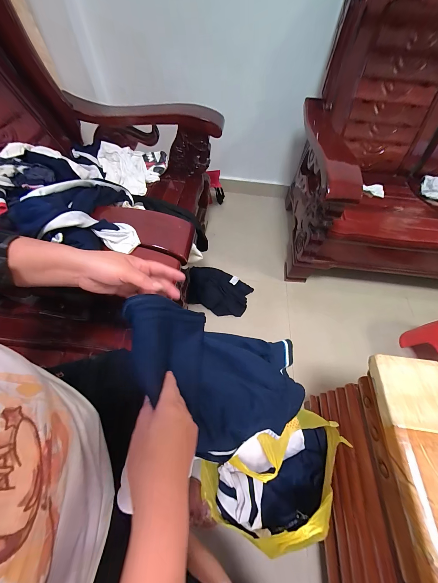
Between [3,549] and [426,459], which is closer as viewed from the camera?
[3,549]

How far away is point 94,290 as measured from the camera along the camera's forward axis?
0.324 meters

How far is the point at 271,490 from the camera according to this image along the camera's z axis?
0.530 metres

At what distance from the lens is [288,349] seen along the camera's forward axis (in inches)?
17.41

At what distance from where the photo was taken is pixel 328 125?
0.933m

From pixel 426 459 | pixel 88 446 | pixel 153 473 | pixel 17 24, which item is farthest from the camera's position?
pixel 17 24

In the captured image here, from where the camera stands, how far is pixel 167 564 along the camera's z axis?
0.582ft

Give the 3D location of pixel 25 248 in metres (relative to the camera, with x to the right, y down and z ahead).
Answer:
(-0.253, -0.057, 0.289)

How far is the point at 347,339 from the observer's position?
956mm

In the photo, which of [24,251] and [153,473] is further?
[24,251]

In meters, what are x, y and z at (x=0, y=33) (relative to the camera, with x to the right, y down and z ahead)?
(-0.666, -0.790, 0.673)

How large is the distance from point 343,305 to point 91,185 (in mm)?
1081

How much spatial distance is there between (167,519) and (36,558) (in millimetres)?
97

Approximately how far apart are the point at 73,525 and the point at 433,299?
1.407 meters

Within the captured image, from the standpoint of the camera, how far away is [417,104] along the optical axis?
90.4cm

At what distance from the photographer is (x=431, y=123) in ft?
3.108

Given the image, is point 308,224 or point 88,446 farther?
point 308,224

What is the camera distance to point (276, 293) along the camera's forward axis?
3.484 feet

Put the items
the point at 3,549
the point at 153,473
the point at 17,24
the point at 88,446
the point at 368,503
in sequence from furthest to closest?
the point at 17,24 → the point at 368,503 → the point at 88,446 → the point at 153,473 → the point at 3,549

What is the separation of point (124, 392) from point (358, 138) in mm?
1278

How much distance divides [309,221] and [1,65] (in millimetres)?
1187

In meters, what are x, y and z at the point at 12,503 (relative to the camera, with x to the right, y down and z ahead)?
(-0.148, 0.153, 0.158)

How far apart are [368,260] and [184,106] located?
0.958 metres
